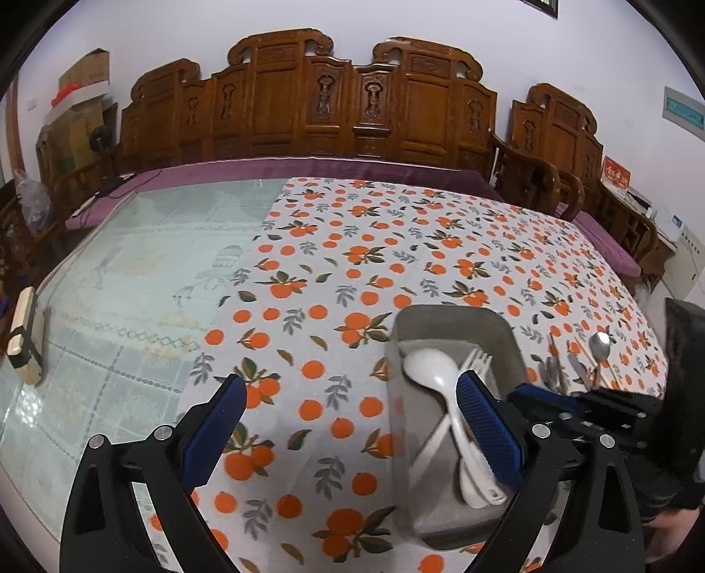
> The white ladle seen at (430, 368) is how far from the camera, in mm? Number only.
230
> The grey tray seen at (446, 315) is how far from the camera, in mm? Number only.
259
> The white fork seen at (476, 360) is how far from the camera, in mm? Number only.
254
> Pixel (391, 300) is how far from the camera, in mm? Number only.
328
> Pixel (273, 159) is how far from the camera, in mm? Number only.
1091
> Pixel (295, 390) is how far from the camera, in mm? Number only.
234
